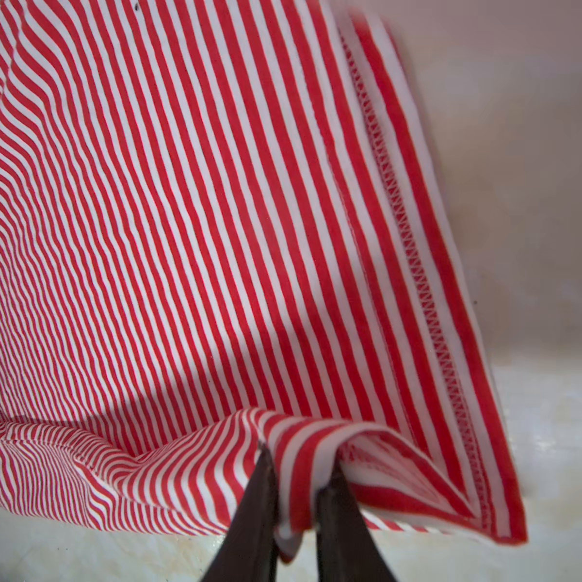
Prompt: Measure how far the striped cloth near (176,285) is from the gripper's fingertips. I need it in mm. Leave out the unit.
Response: 110

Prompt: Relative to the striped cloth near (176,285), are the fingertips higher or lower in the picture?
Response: lower

